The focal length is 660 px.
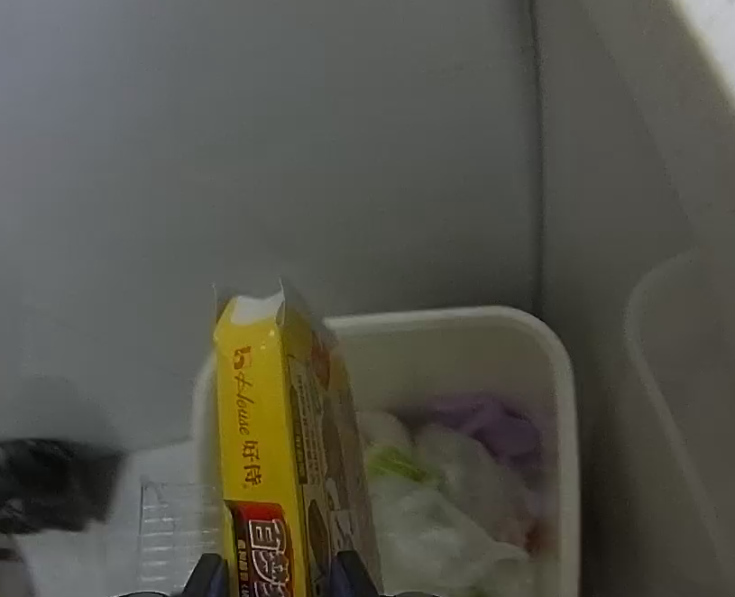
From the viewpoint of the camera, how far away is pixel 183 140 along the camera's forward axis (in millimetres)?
282

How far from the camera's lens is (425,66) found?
0.888 feet

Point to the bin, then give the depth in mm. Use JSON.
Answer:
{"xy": [553, 362], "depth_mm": 330}

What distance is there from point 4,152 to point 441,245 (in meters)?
0.262

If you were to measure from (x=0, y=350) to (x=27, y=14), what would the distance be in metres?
0.317

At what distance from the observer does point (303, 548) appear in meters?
0.114

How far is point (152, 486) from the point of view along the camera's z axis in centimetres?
81.5

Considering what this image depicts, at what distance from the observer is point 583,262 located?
323mm

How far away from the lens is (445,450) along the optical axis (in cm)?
46.0

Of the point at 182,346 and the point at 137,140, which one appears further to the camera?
the point at 182,346

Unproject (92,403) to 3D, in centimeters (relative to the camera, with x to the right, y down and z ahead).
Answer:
(-25.9, 9.5, 59.5)

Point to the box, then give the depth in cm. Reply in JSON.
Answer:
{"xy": [264, 470], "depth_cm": 12.1}

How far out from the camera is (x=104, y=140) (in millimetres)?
267

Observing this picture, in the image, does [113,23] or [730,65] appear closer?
[730,65]

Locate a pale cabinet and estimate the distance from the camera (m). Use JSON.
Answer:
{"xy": [688, 145], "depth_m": 0.110}

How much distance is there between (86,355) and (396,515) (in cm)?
26.1

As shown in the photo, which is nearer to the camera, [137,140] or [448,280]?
[137,140]

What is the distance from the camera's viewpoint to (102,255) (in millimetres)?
354

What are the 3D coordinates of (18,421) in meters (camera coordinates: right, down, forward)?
(-0.347, 0.116, 0.601)

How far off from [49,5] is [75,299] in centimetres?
23.8
